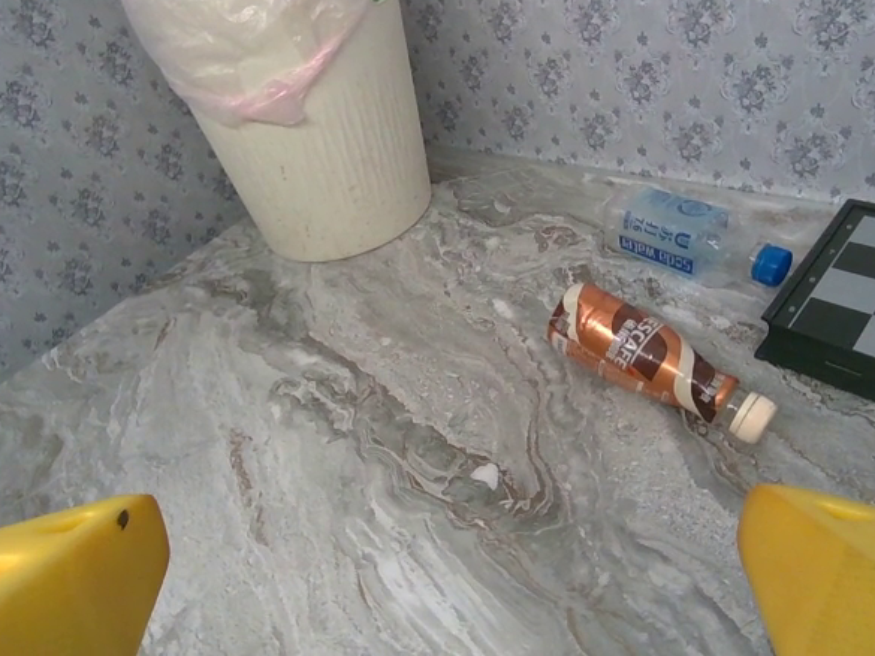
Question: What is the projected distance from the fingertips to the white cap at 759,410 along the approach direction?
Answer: about 23.9 cm

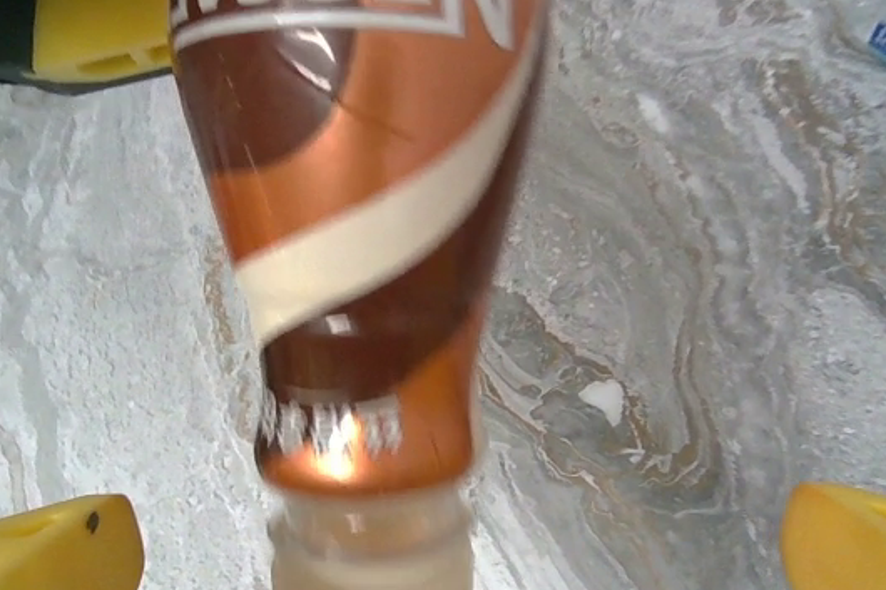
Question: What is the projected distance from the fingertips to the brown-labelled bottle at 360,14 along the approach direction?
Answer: about 1.2 cm

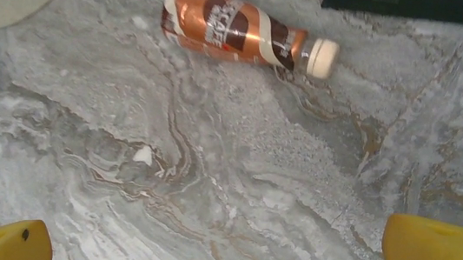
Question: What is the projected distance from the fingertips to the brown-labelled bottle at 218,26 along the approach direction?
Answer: about 22.8 cm

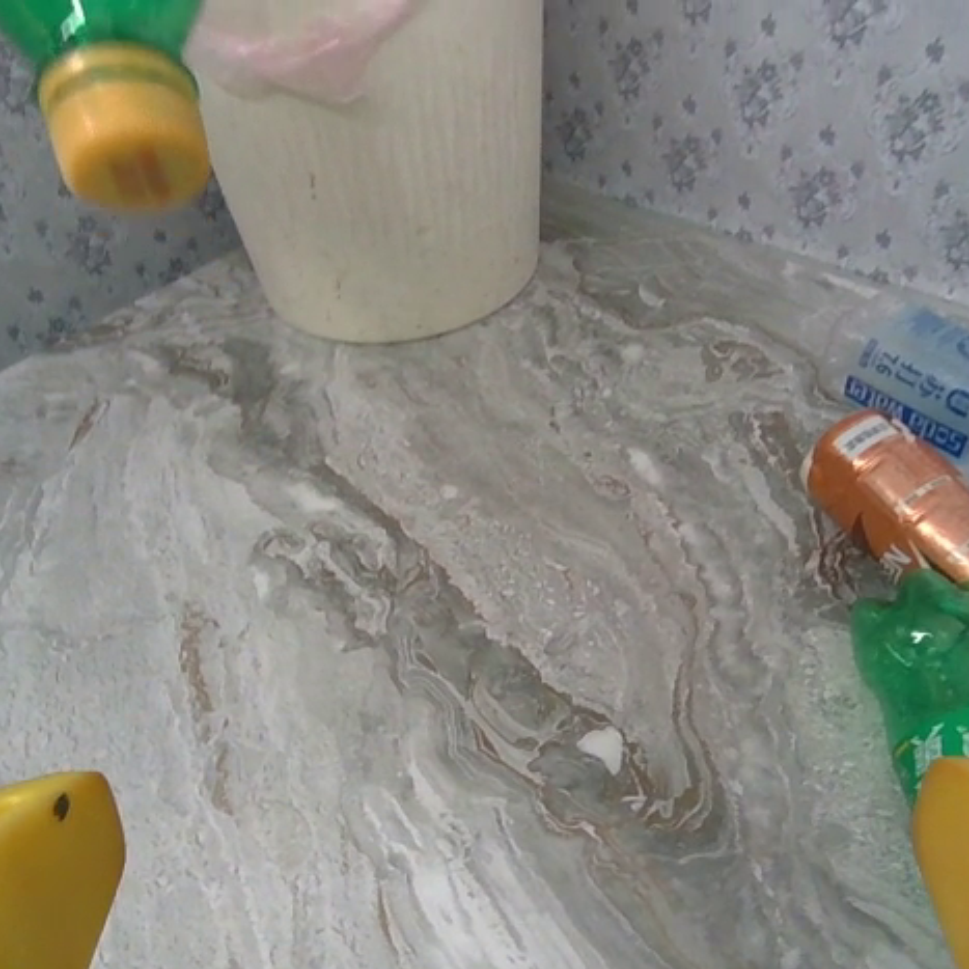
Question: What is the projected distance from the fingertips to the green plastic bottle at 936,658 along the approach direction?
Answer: about 18.4 cm

